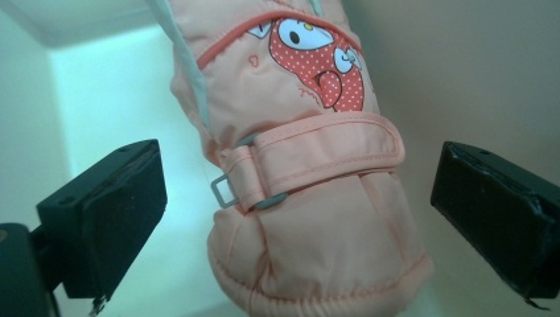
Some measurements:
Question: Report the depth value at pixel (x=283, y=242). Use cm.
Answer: Somewhere near 9.6 cm.

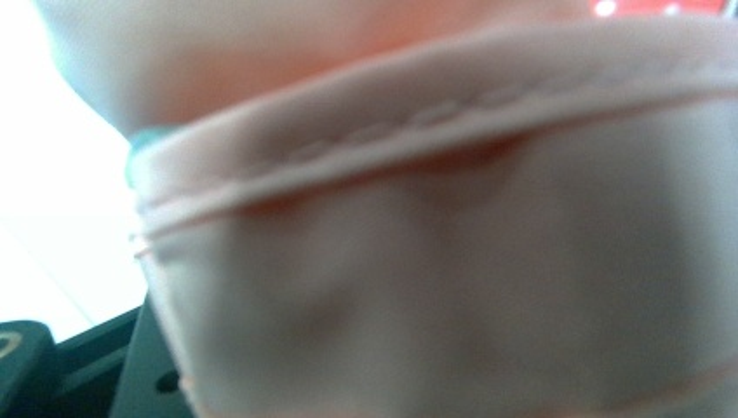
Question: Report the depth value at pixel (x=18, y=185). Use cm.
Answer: Somewhere near 20.4 cm.

